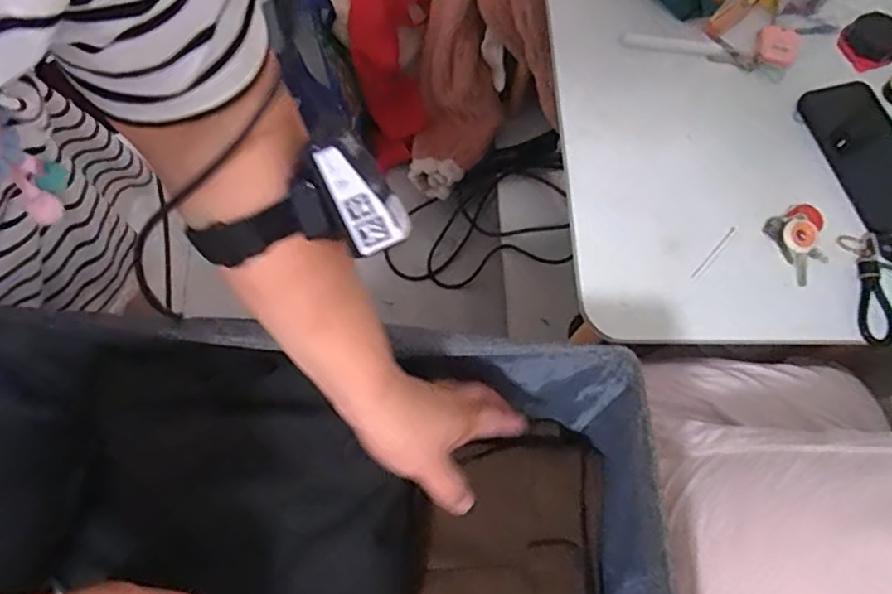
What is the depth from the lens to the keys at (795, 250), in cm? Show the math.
Edges: (766, 221), (807, 284)
Physical span across the view ≈ 7.3 cm
Span in the image = √((807 − 766)² + (284 − 221)²) = 75 px
Focal length ≈ 630 px
Distance = focal length × physical span / span in the image = 630 × 7.3 / 75 = 61.3 cm
